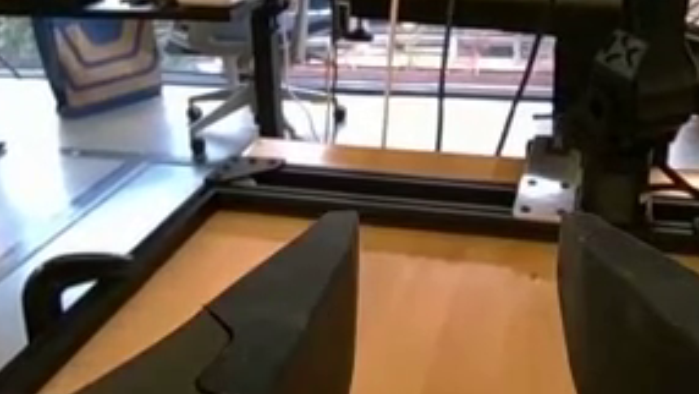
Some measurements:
quick check: the point at [162, 179] or the point at [18, 62] closer to cam?
In this photo, of the point at [162, 179] and the point at [18, 62], the one closer to the camera is the point at [162, 179].

I need to know which of the point at [541, 204] and the point at [301, 368] is farther from the camera.
Of the point at [541, 204] and the point at [301, 368], the one farther from the camera is the point at [541, 204].

Depth to the point at [177, 170], please.
The picture puts the point at [177, 170] at a depth of 2.97 m.

From where this photo was taken, how far away is the point at [448, 25]?
In camera coordinates, the point at [448, 25] has a depth of 0.99 m.

